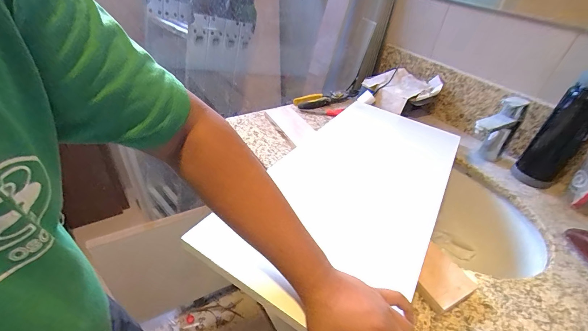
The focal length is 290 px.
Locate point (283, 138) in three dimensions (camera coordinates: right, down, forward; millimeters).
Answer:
(-27, -68, 722)

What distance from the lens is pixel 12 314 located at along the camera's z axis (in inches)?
7.47

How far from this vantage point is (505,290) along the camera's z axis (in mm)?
442

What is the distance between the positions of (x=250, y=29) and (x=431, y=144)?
0.757 meters

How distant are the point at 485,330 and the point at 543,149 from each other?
47.7 centimetres

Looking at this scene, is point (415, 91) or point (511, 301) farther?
point (415, 91)

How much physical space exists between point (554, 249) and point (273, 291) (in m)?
0.523

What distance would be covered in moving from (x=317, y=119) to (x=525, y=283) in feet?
1.896

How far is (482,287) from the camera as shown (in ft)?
1.453

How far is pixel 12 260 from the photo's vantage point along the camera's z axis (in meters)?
0.190

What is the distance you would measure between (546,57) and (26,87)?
109.4cm

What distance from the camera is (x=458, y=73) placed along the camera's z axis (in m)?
0.800

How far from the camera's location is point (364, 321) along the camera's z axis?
289mm

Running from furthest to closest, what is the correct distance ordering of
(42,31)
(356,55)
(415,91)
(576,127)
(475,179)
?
(356,55), (415,91), (475,179), (576,127), (42,31)

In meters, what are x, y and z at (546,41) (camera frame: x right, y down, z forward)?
(0.649, -0.320, 0.734)

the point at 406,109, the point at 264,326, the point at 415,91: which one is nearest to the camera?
the point at 415,91

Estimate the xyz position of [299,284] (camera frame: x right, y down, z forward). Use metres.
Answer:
(0.006, 0.132, 0.318)

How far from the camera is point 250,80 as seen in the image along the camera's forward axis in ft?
3.368

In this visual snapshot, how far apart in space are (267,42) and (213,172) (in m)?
1.180

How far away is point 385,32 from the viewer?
3.388ft

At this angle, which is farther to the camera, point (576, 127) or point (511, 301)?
point (576, 127)

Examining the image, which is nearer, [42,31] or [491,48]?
[42,31]

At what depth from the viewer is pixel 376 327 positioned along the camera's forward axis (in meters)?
0.288
